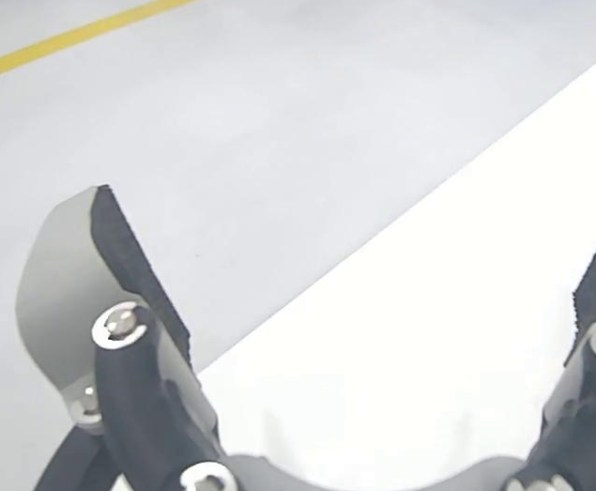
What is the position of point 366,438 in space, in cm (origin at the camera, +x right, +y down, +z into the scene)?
(4.4, 12.3, 29.3)

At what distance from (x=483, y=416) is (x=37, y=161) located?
1.344 meters

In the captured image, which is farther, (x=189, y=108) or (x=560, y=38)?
(x=560, y=38)

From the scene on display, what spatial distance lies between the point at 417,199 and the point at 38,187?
97.8 cm

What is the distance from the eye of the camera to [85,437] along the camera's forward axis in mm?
85

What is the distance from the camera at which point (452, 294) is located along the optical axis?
34.4 cm

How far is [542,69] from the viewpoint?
144.4 cm

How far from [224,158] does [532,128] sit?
95.2cm

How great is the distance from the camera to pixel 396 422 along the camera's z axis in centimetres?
29.7

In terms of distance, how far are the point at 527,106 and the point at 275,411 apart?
54.96 inches

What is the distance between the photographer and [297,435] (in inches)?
11.66

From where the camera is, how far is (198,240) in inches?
44.47

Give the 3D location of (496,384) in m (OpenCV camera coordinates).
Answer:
(0.139, 0.099, 0.306)

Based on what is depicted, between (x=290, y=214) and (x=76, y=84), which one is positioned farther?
(x=76, y=84)

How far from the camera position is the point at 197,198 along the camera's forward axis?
1.200 metres

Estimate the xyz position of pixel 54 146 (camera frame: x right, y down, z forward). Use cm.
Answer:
(-66.8, -27.5, 133.1)

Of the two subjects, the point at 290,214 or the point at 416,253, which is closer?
the point at 416,253

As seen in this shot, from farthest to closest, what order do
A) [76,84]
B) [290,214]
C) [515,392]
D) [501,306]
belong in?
[76,84] → [290,214] → [501,306] → [515,392]

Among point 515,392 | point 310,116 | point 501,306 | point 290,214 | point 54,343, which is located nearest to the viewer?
point 54,343

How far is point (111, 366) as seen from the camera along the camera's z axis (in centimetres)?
7.9

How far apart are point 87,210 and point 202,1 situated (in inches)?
76.08

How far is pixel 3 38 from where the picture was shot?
1653 millimetres

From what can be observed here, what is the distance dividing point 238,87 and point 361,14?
631 mm
